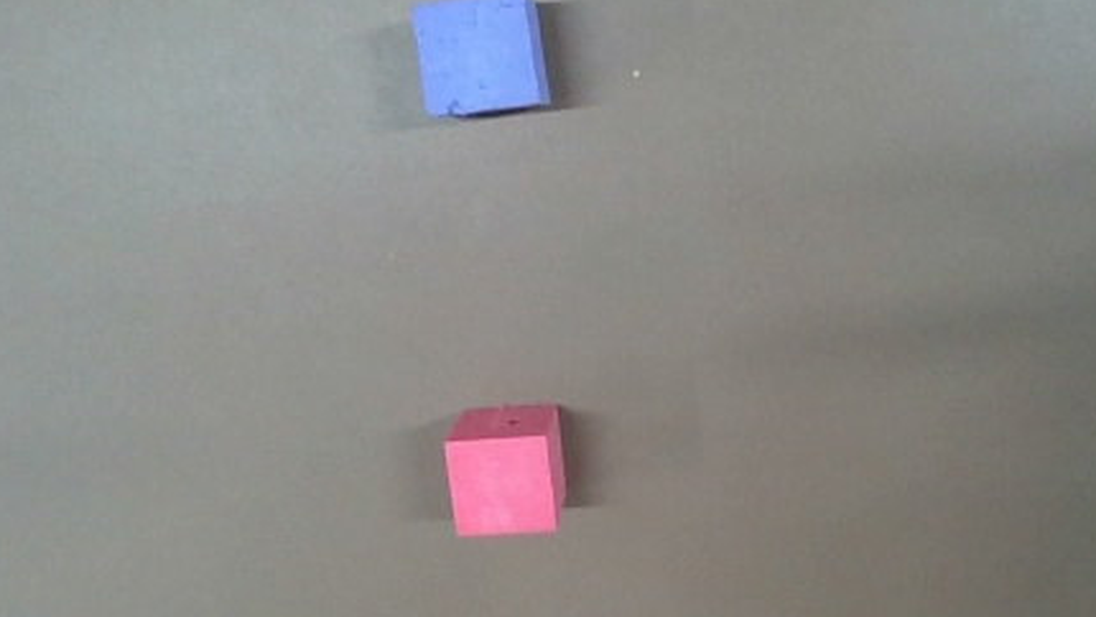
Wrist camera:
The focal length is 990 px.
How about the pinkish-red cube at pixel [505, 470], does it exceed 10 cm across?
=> no
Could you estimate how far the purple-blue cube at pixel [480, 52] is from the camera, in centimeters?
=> 52.1
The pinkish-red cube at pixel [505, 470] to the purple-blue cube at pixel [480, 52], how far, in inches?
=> 9.2
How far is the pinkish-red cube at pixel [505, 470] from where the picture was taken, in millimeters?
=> 571
